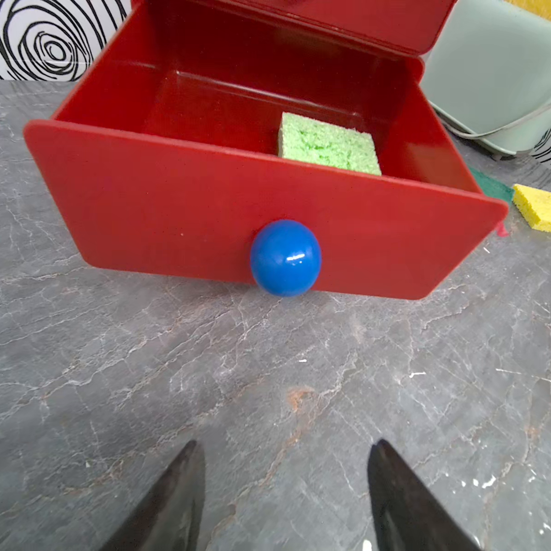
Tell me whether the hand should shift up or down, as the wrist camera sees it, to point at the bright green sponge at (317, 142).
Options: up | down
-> up
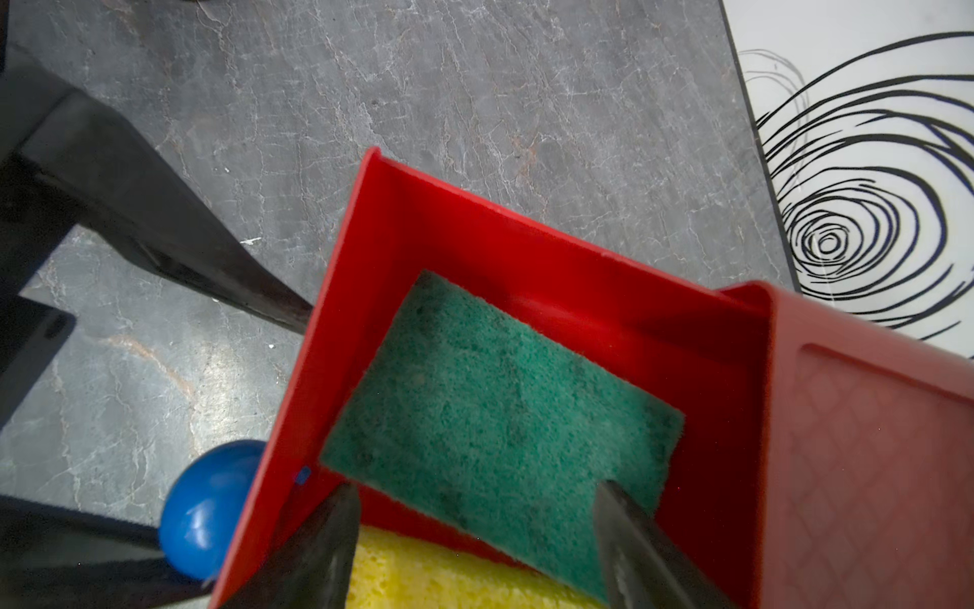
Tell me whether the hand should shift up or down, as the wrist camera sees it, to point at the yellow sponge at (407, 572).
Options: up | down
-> down
